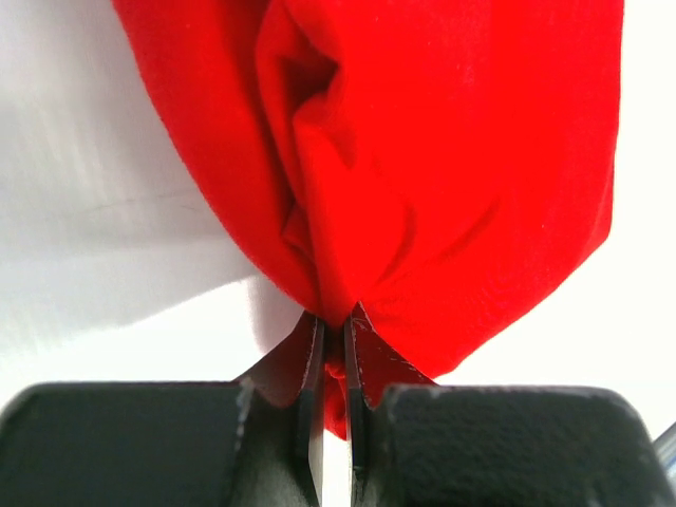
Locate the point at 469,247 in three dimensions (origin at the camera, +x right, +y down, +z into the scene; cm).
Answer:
(6.0, -0.7, 17.6)

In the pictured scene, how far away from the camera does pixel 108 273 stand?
13.6cm

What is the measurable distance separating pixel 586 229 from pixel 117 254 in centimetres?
22.6

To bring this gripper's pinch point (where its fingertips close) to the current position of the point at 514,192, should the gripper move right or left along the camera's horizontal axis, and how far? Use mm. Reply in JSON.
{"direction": "right", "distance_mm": 86}

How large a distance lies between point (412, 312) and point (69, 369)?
0.129 meters

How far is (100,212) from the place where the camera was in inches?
5.08

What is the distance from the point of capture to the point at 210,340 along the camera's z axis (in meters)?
0.162

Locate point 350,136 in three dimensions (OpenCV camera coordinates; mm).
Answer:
(6, -37, 122)

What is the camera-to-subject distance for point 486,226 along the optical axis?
17.8 cm

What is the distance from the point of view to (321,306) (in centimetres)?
13.3

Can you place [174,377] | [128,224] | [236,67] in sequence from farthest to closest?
[174,377]
[128,224]
[236,67]

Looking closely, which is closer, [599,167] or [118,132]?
[118,132]

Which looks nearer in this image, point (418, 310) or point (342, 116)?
point (342, 116)

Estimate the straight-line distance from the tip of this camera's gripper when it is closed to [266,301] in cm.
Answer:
3.1

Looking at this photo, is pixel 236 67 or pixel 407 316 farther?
pixel 407 316

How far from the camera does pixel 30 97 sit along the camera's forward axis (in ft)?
0.368

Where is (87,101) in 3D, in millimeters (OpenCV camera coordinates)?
(-70, -47, 119)

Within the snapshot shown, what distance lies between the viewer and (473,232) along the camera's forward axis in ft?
0.582

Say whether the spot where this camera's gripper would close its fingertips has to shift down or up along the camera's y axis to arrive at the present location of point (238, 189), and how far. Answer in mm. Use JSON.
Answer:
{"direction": "up", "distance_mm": 39}

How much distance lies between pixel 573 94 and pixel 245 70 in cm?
15.2

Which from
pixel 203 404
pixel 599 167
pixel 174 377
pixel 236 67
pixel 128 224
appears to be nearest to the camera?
pixel 203 404

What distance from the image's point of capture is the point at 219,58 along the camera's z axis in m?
0.108

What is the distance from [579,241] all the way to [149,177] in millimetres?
212

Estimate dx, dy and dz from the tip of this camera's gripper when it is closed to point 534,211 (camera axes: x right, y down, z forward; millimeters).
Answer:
(100, -42, 44)

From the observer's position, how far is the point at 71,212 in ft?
0.411

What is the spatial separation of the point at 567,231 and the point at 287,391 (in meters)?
0.197

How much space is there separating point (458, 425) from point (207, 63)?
0.109m
